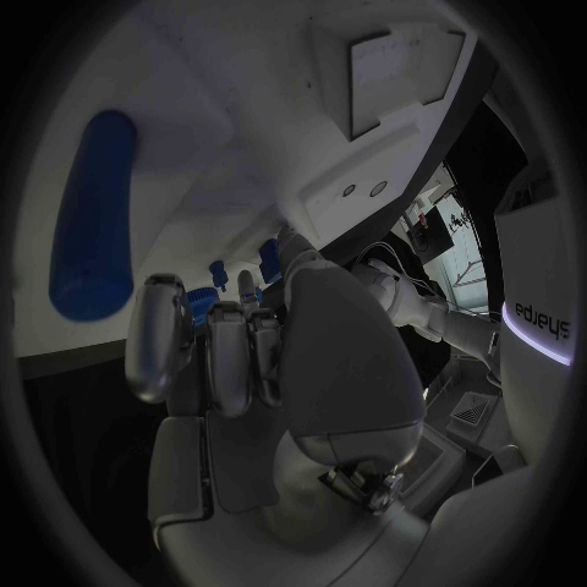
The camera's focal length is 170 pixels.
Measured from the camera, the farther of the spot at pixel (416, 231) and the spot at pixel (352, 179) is the spot at pixel (416, 231).
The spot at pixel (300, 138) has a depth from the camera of 0.071 m.
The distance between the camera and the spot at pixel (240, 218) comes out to 0.104 m.
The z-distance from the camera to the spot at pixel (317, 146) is 0.080 m.
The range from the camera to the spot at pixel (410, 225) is 1.237 m.
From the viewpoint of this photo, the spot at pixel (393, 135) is 0.084 m away.
